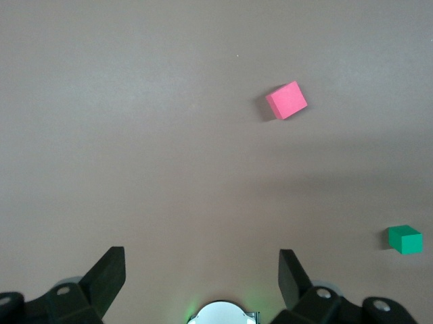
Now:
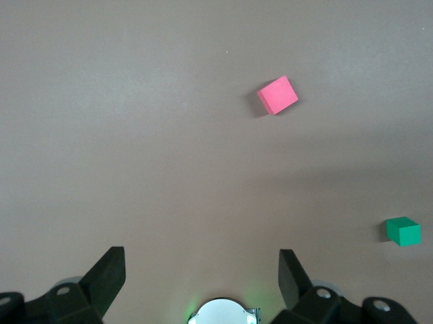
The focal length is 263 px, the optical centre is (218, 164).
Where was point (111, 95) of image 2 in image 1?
[120, 94]
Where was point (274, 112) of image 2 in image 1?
[283, 117]
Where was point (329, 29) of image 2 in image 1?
[340, 37]
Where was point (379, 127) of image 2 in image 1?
[385, 136]
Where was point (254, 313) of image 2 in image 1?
[253, 317]
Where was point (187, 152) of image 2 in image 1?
[193, 154]
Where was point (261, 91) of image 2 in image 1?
[271, 96]
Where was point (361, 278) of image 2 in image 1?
[361, 285]
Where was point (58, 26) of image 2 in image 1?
[70, 23]
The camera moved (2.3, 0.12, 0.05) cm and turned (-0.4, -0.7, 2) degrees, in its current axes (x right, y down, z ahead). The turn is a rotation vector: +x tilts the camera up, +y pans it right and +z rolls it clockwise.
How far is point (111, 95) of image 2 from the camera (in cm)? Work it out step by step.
Match in image 1: (120, 94)
Lens distortion: small
With the camera's turn undone = (120, 94) rotated by (0.4, 0.7, -2) degrees = (121, 96)
Shift in x = 121 - 111 = 10 px
Pixels from centre = 121 - 218 = -97 px
Depth = (focal length * move right - pixels from centre * move ahead) / shift = (263 * 2.3 - (-97) * 0.05) / 10 = (604.9 - (-4.85)) / 10 = 609.75 / 10 = 61.0 cm
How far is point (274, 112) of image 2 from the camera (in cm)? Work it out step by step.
Match in image 1: (283, 117)
Lens distortion: small
With the camera's turn undone = (283, 117) rotated by (0.4, 0.7, -2) degrees = (285, 113)
Shift in x = 285 - 274 = 11 px
Pixels from centre = 285 - 218 = 67 px
Depth = (focal length * move right - pixels from centre * move ahead) / shift = (263 * 2.3 - 67 * 0.05) / 11 = (604.9 - 3.35) / 11 = 601.55 / 11 = 54.7 cm
